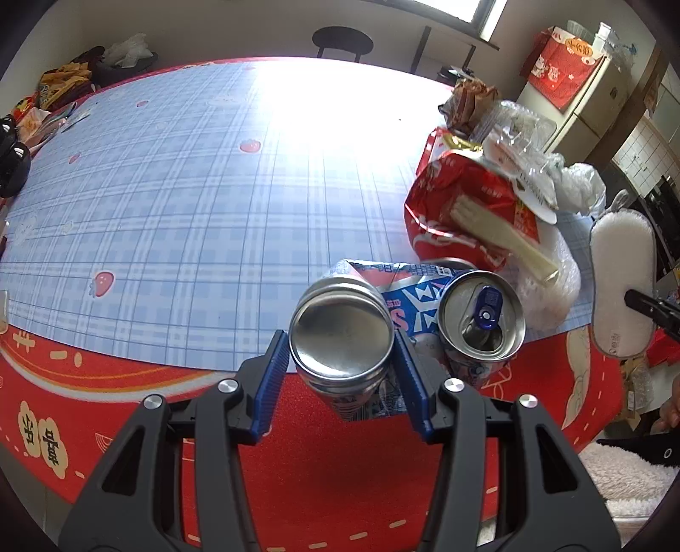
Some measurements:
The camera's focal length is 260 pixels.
From this vantage point, how far off is point (327, 73)? -> 415 millimetres.
Depth estimate for point (417, 283), please. -> 138 millimetres.
Which of the two, point (322, 409) or the crushed blue-and-white can at (342, 339), is further from the camera? -> Point (322, 409).
Please tell me the depth of point (192, 192) as seen from the camera. -> 216 millimetres.
Distance from point (327, 73) to the crushed blue-and-white can at (342, 339)? -> 526 millimetres.
For this image, is point (304, 148) less than 400 millimetres away from the camera? (yes/no) -> Yes.
